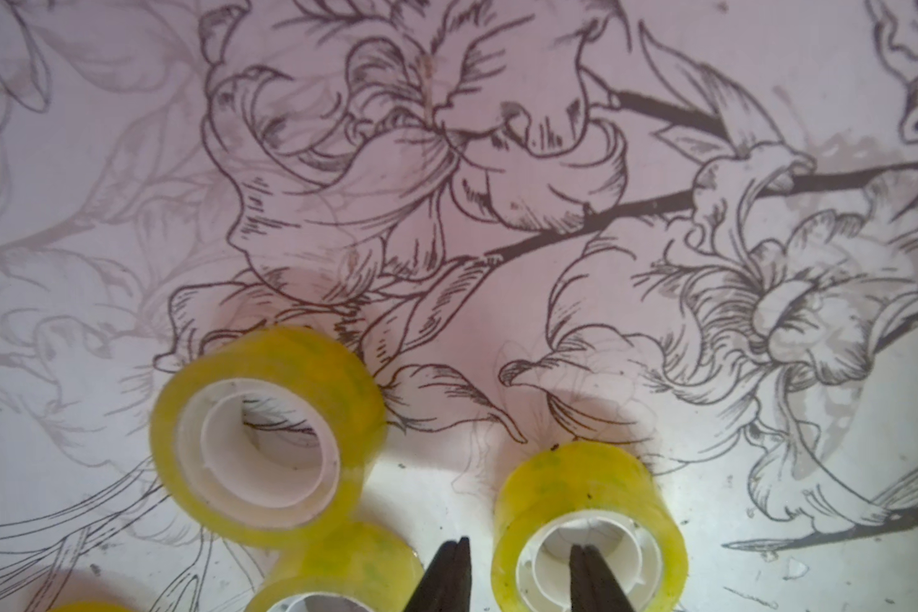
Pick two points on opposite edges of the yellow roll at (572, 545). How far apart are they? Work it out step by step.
Physical size ≈ 4.1 cm
Edge pixels: (491, 566), (673, 520)
Size in the image = sqrt((673 - 491)^2 + (566 - 520)^2) = 188 px
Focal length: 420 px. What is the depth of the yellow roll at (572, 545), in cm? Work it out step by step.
Distance from the camera = focal length * physical size / size in the image = 420 * 4.1 / 188 = 9.2 cm
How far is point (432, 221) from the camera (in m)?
0.09
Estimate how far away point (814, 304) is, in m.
0.10
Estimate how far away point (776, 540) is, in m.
0.12
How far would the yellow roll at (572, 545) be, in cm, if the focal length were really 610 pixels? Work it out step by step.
Distance from the camera = focal length * physical size / size in the image = 610 * 4.1 / 188 = 13.3 cm
